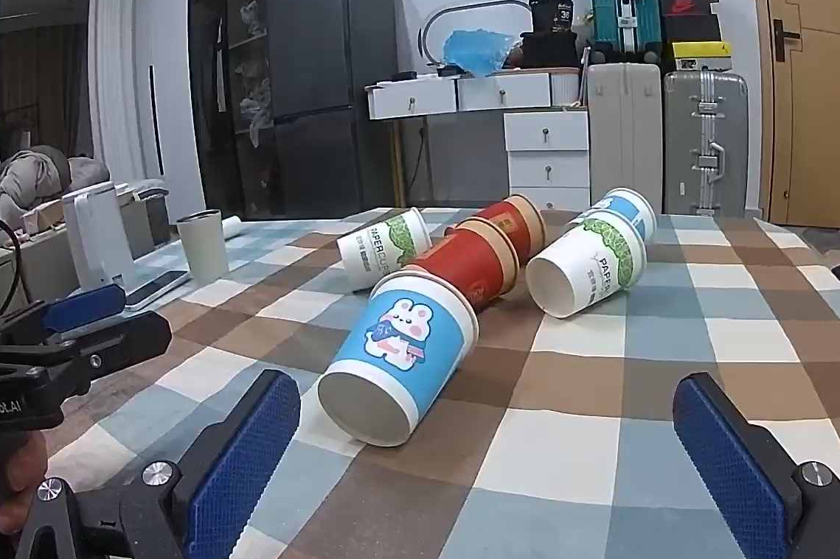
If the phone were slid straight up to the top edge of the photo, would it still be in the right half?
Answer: No
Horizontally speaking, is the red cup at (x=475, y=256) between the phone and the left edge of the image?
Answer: No
